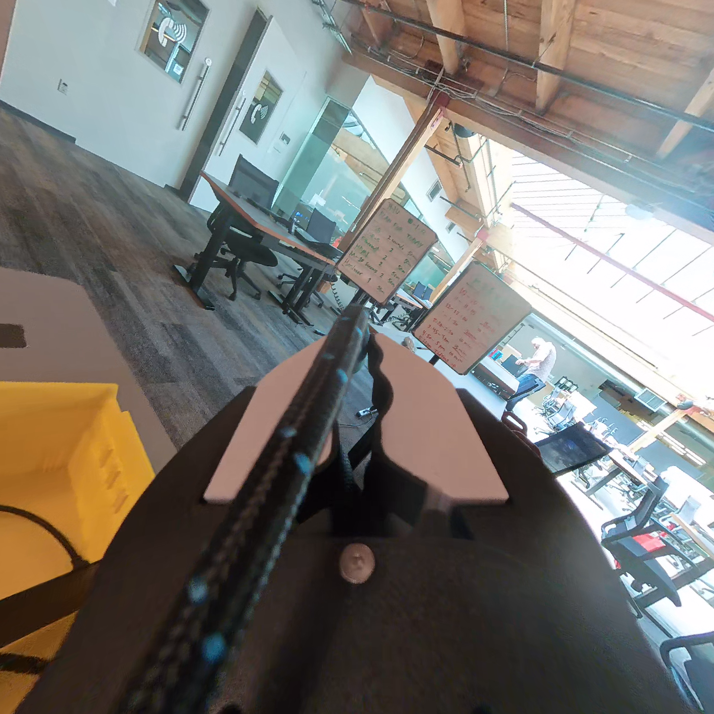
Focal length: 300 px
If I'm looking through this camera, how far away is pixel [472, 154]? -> 477.2 cm
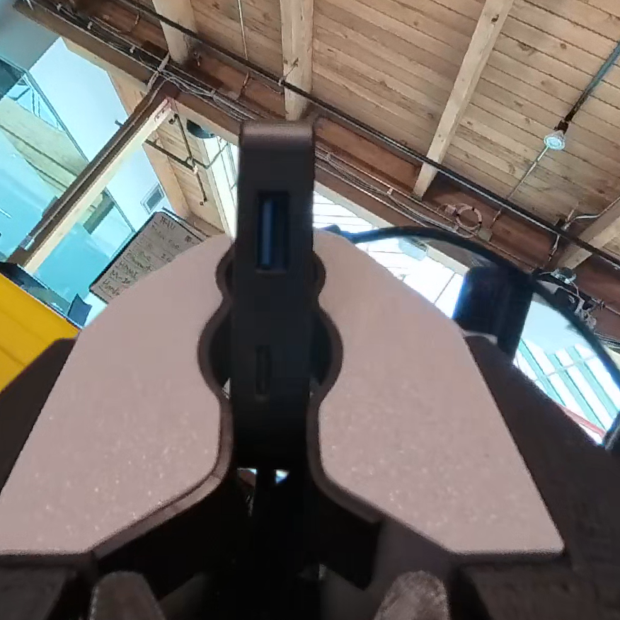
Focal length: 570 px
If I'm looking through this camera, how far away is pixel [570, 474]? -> 7.5 cm
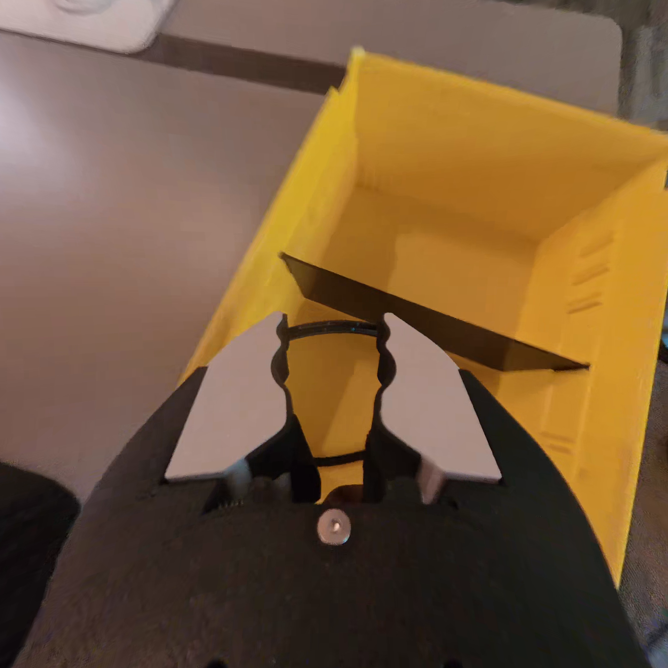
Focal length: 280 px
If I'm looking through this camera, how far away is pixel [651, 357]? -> 13.7 cm
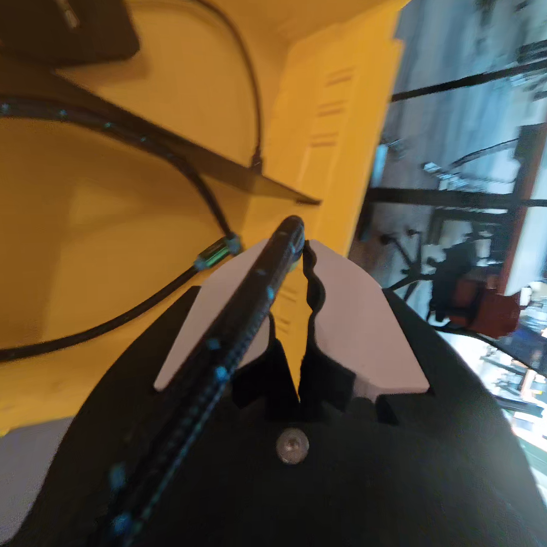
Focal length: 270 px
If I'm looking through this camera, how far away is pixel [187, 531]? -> 4.3 cm
